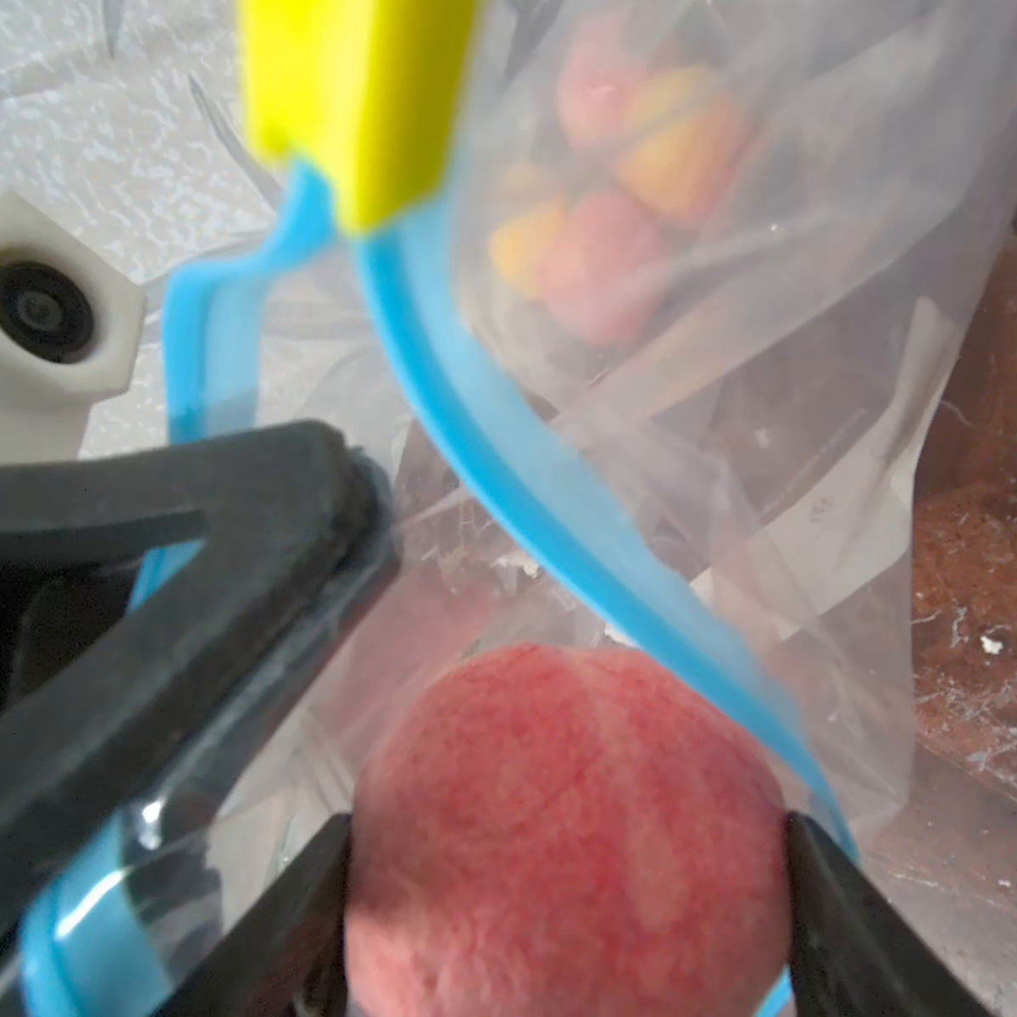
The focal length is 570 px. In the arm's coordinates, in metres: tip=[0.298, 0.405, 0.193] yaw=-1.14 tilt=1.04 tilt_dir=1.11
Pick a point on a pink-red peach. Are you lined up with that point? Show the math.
Pink-red peach: at (562, 835)
Spot straight below the gripper: (568, 838)
Offset right in the image ≈ 0.015 m
Offset up in the image ≈ 0.005 m
Image right, in the arm's axes = (cos(yaw), sin(yaw)) = (cos(-1.14), sin(-1.14)) = (0.418, -0.909)
Image up, in the arm's axes = (-sin(yaw), cos(yaw)) = (0.909, 0.418)
Move = offset right × image right + offset up × image up = 0.015 × (0.418, -0.909) + 0.005 × (0.909, 0.418) = (0.011, -0.012) m
New position = tip + move = (0.298, 0.405) + (0.011, -0.012) = (0.309, 0.393) m
Length of the move = √(0.011² + (-0.012)²) = 0.016 m
Lined up (within 0.02 m)? 0.016 < 0.02, so yes
